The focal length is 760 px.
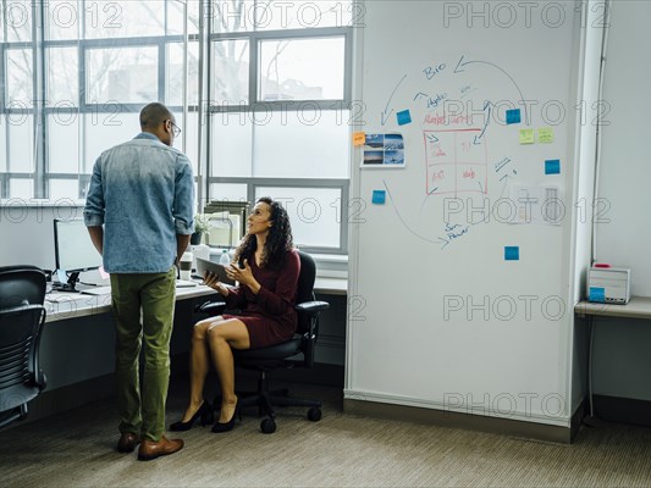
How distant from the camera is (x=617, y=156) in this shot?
3.76 metres

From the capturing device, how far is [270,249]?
11.9 feet

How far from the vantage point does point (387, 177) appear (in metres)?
3.64

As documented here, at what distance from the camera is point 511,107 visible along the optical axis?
342 cm

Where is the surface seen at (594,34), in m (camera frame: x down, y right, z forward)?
(-0.97, 1.24, 3.54)

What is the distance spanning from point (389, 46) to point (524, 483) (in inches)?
79.6

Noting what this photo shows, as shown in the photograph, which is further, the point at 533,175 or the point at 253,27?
the point at 253,27

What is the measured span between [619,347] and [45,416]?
2.82 meters

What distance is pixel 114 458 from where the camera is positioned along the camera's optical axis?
311 cm

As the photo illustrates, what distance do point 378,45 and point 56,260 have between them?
1.79 metres

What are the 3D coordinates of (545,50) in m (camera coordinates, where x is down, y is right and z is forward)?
(-0.85, 0.96, 3.35)

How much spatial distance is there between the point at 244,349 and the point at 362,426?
0.67 m

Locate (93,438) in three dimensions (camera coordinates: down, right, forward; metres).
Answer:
(0.85, -1.02, 3.35)

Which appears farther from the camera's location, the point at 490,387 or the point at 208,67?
the point at 208,67

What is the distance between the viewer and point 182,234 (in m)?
3.15

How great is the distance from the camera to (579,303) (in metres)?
3.47

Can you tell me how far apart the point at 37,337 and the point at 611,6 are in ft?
9.87

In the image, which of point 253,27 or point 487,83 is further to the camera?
point 253,27

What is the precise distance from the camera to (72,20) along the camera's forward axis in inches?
169

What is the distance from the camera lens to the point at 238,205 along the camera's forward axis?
441 centimetres

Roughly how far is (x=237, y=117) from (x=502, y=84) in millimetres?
1777

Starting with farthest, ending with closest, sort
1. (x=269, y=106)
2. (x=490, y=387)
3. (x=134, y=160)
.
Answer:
(x=269, y=106) → (x=490, y=387) → (x=134, y=160)

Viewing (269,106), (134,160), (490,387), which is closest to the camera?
(134,160)
